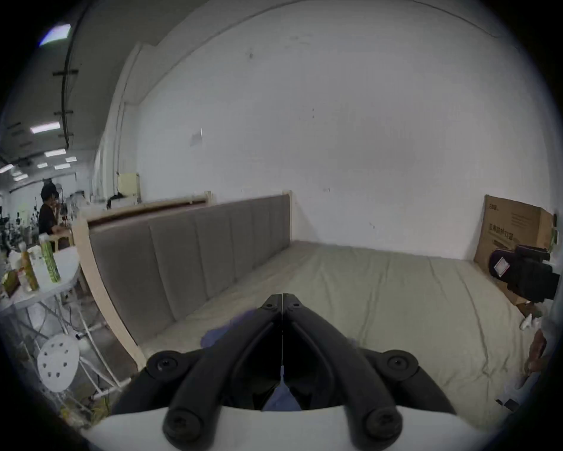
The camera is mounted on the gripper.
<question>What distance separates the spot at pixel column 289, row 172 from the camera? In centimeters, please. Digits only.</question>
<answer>123.2</answer>
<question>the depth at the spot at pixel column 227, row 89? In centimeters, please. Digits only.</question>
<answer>130.0</answer>
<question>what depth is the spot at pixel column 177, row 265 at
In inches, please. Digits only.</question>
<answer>17.8</answer>
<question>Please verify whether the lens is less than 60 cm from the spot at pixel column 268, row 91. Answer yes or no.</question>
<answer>No</answer>
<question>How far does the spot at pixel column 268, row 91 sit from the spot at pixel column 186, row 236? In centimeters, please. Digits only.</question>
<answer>136.7</answer>
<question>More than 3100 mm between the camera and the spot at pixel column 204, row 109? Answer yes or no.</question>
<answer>No</answer>
